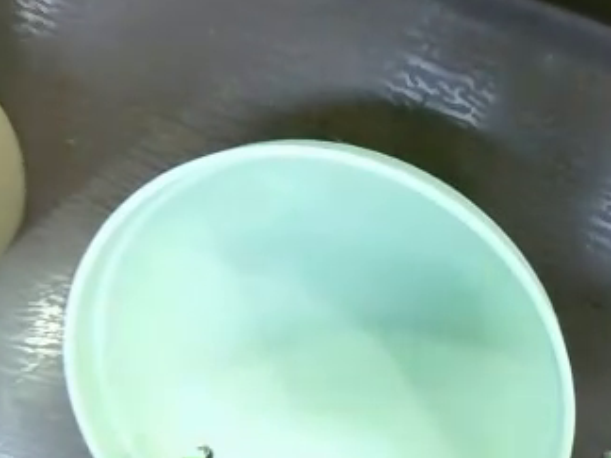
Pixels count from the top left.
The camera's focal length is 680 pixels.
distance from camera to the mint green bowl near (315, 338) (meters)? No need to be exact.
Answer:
0.18 m
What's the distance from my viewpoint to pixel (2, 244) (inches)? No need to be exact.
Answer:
8 in
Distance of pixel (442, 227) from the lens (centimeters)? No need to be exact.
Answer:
16 cm
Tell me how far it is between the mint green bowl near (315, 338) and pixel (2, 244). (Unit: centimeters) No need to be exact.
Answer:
11 cm
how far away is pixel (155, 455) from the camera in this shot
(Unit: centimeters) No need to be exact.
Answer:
17 cm
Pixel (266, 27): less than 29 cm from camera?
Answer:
yes
